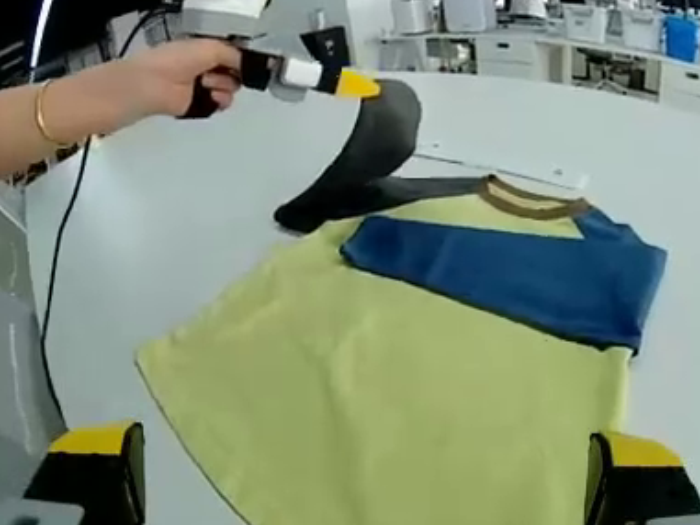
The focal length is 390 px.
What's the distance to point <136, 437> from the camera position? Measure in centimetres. Looks like 9.2 centimetres.
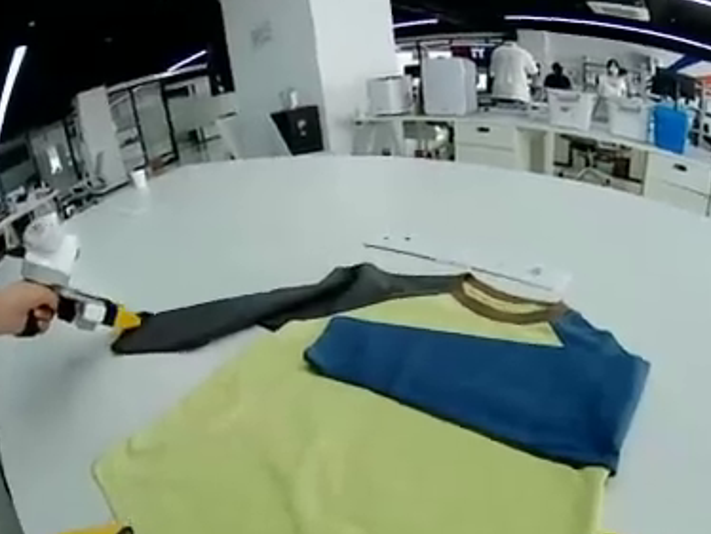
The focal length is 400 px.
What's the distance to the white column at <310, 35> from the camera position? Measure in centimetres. Looks like 240.9 centimetres.
